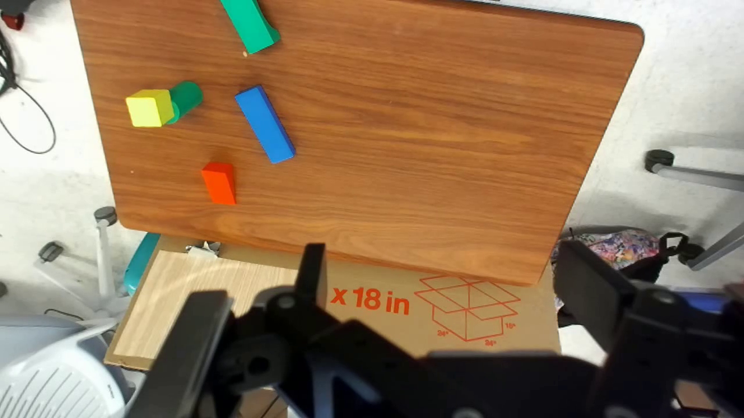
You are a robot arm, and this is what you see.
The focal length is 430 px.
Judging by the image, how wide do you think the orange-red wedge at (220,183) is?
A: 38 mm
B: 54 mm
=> A
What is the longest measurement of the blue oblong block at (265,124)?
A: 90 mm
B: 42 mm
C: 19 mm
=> A
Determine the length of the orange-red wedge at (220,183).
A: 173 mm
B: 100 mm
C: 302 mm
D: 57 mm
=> D
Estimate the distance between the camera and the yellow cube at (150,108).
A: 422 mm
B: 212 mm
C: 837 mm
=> A
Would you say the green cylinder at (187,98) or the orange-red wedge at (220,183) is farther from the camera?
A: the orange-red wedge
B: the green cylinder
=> A
